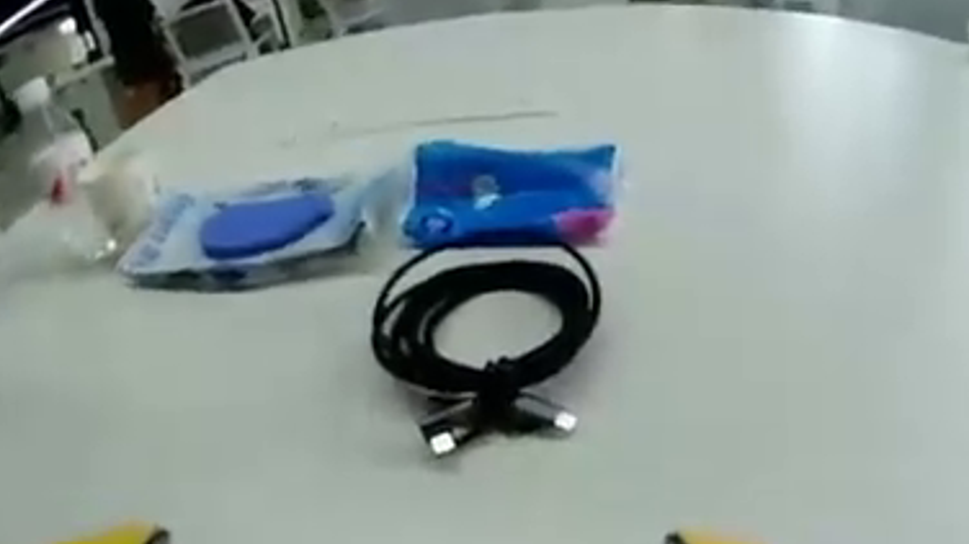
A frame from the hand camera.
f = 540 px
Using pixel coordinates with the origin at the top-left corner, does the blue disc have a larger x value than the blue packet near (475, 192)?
no

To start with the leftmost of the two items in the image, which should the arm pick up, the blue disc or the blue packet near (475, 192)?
the blue disc

